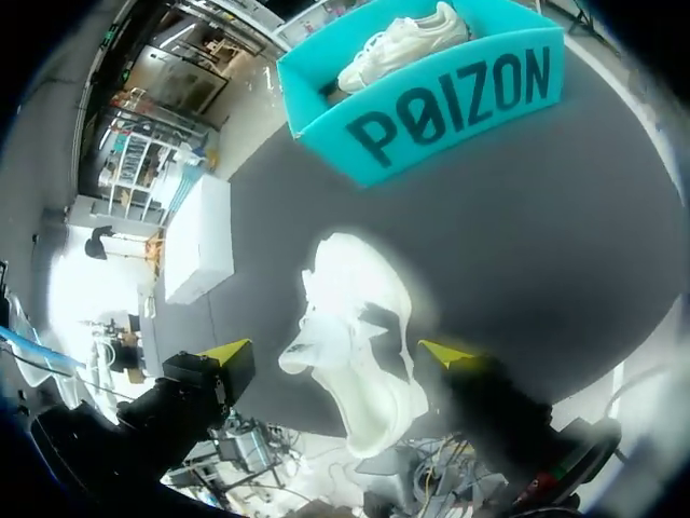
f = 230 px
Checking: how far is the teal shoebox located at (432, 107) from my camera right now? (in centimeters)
19.8 cm
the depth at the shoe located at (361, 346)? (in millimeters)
215 mm
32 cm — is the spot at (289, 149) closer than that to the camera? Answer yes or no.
no
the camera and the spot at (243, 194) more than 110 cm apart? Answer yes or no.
no
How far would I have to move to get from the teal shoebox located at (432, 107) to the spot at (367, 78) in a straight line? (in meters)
0.181 m
